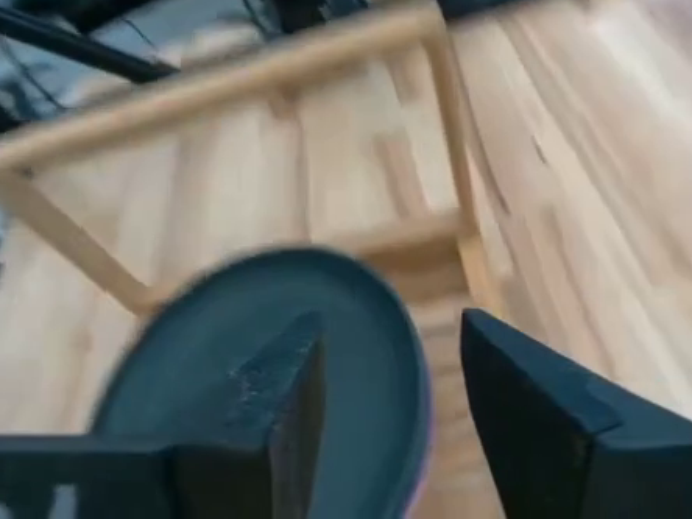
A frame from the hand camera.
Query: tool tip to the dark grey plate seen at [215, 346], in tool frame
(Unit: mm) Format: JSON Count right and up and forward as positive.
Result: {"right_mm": -91, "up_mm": -108, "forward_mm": 162}
